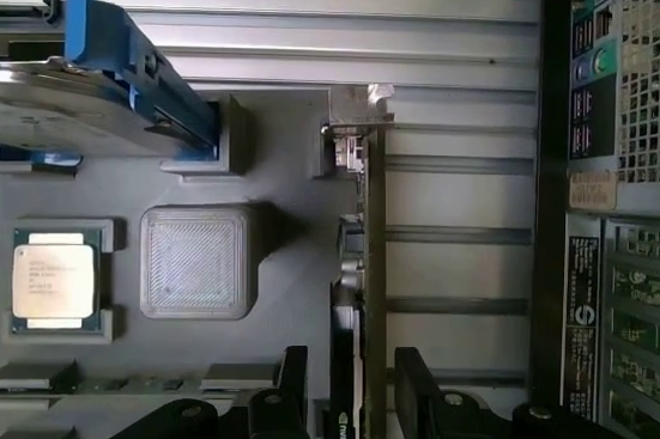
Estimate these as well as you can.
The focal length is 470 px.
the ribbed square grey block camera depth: 0.117m
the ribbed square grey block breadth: 0.030m
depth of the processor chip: 0.239m
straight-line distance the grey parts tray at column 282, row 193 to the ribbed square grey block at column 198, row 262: 0.144m
